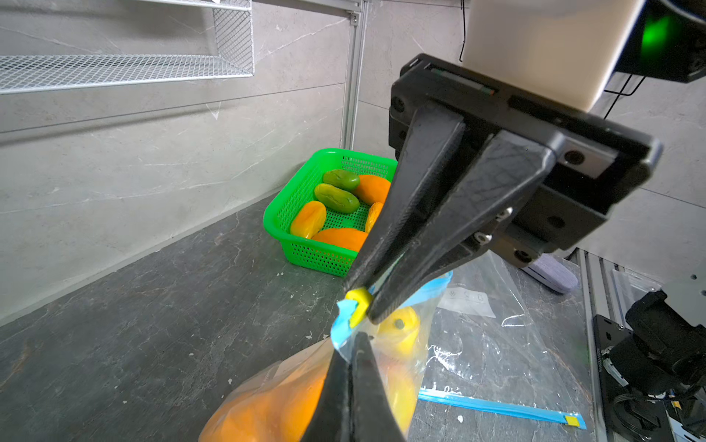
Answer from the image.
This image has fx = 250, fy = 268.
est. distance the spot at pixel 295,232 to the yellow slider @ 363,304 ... 41 centimetres
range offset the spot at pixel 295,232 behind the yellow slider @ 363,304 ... 39 centimetres
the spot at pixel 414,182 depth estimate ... 9 centimetres
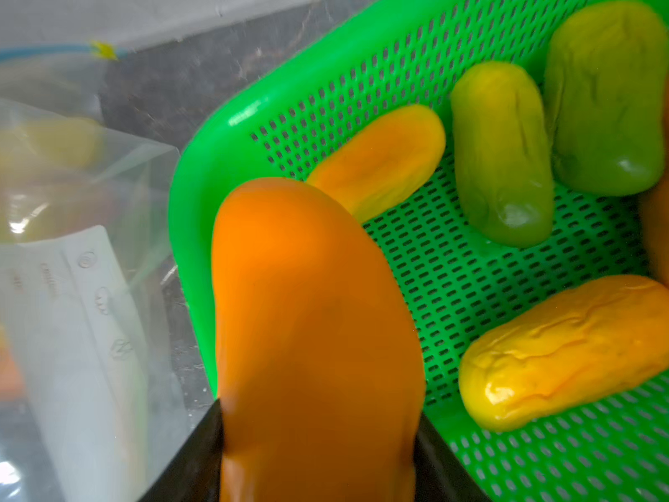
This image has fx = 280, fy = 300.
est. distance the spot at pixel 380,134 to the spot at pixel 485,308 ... 14 centimetres
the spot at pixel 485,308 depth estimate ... 21 centimetres
